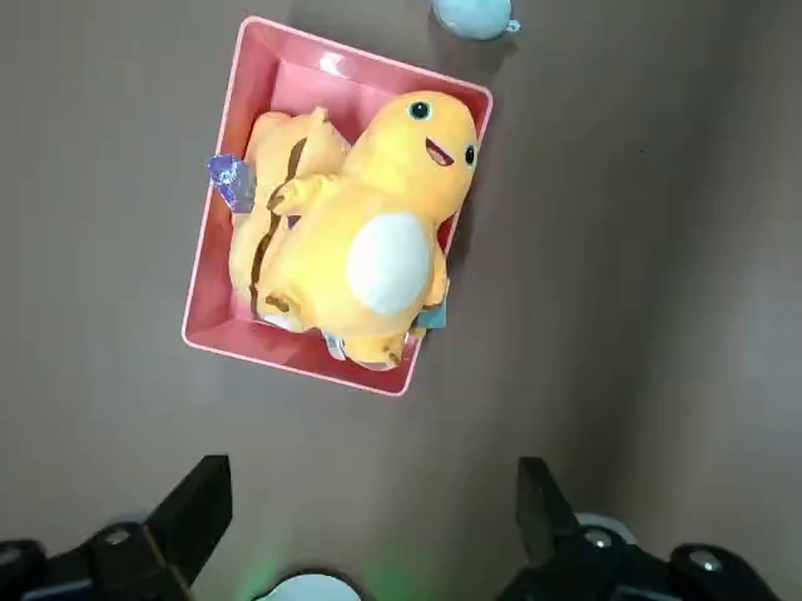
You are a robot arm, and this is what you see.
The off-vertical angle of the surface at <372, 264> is 73°.
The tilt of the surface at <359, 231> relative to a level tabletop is 30°.
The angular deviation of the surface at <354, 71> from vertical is 2°.
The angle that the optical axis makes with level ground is 79°.
